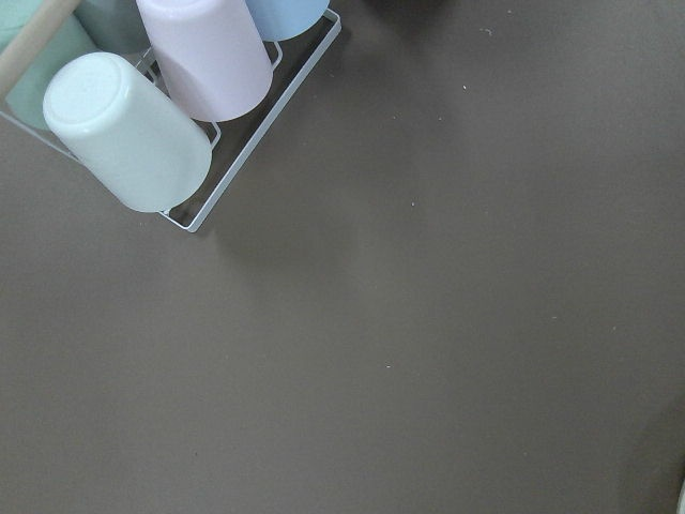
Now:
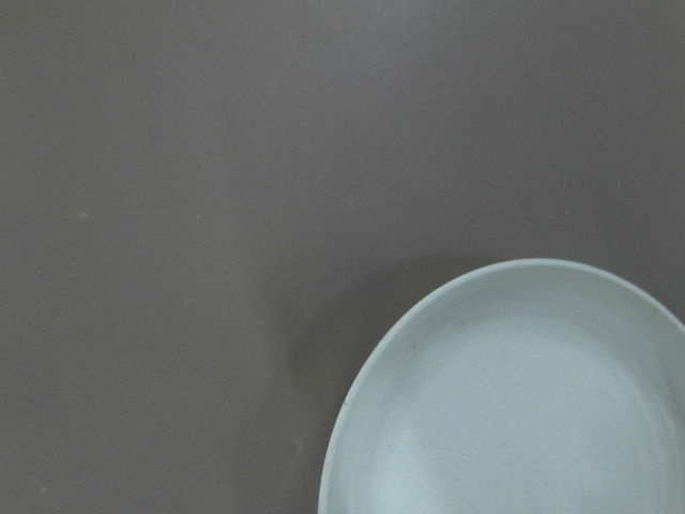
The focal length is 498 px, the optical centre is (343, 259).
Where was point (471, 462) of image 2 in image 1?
out of view
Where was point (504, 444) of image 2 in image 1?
out of view
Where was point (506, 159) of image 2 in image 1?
out of view
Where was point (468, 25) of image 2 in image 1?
out of view
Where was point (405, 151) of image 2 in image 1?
out of view
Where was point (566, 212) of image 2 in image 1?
out of view
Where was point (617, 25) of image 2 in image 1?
out of view
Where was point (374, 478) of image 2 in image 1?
out of view
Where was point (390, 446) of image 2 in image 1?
out of view
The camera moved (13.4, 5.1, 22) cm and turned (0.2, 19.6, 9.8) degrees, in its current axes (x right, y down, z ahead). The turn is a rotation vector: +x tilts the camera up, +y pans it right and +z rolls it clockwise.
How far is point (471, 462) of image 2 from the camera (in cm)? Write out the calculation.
In image 1: out of view, so can't triangulate
Depth by eye ≈ 21.5 cm
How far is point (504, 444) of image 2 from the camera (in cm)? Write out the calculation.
In image 1: out of view, so can't triangulate
Depth by eye ≈ 22.0 cm
